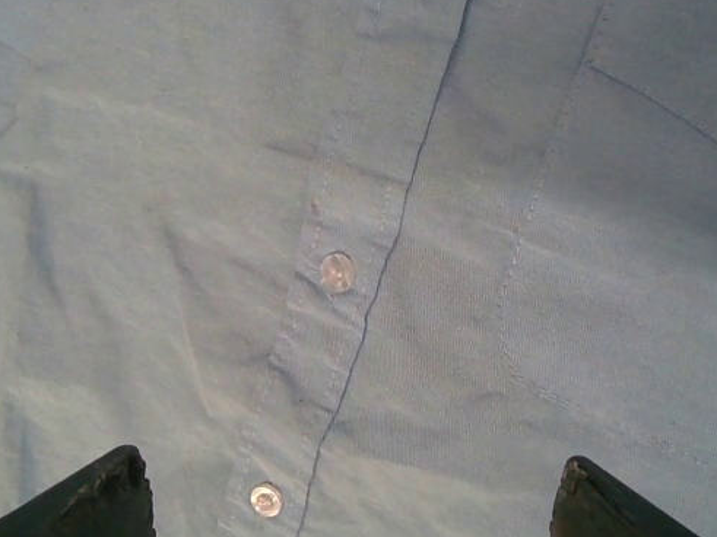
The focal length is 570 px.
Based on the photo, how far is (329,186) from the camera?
0.545 feet

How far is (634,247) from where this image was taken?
136mm

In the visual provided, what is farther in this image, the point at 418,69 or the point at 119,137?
the point at 119,137

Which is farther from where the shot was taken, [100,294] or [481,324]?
[100,294]

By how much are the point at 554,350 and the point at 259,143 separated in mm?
103

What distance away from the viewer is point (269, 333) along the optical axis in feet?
0.606

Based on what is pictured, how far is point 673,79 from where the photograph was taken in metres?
0.127

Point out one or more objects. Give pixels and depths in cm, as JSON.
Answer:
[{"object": "button placket", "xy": [338, 272], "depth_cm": 17.0}]

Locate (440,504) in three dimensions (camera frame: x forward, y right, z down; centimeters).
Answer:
(16.9, 2.4, 7.0)

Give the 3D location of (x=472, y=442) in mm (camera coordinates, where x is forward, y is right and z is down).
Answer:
(161, 32, 49)

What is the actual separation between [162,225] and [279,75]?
0.221ft

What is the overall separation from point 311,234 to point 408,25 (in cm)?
6.3

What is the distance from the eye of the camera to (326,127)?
6.44 inches

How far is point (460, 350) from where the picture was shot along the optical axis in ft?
0.519

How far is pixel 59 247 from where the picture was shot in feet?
0.723

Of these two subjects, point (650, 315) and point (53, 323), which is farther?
point (53, 323)

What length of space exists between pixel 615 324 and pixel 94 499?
12.0 centimetres

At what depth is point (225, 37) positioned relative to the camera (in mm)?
172
